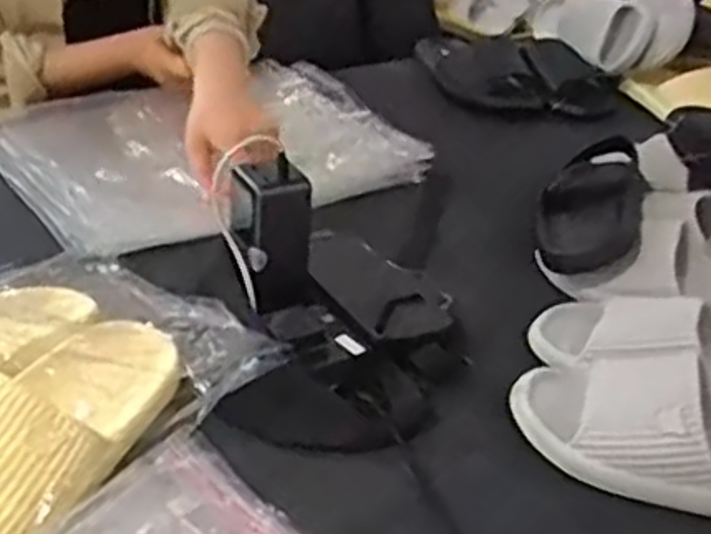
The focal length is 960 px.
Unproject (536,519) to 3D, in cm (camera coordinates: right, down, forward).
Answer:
(12.4, 17.2, 65.6)

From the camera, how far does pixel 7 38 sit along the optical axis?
120.3 centimetres

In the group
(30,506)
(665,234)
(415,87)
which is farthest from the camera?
(415,87)

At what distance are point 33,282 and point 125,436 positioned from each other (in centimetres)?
20.5

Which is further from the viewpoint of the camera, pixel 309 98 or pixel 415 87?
pixel 415 87

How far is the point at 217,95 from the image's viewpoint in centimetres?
100.5

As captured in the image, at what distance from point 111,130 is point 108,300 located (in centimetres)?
39.1

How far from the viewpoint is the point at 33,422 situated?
58.4 centimetres

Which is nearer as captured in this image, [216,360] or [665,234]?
[216,360]

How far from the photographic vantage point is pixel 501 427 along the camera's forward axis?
27.65 inches

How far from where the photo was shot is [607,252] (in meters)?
0.860

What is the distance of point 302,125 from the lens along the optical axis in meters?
1.092

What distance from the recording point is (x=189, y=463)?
60.4 cm

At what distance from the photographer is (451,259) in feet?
2.929

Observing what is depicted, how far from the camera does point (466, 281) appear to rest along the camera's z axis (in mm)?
890

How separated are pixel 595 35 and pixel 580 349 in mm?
797

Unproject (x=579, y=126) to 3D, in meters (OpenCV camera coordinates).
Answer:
(0.312, -0.195, 1.316)

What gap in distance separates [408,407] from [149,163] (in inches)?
19.79

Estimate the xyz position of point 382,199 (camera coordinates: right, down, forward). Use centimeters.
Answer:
(2.9, -7.2, 102.6)

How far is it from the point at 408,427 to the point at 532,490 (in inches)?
3.82

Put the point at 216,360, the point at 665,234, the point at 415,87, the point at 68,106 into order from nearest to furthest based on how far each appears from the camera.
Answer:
the point at 216,360 < the point at 665,234 < the point at 68,106 < the point at 415,87

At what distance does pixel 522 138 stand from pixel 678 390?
0.740 m

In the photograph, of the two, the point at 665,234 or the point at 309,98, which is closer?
the point at 665,234
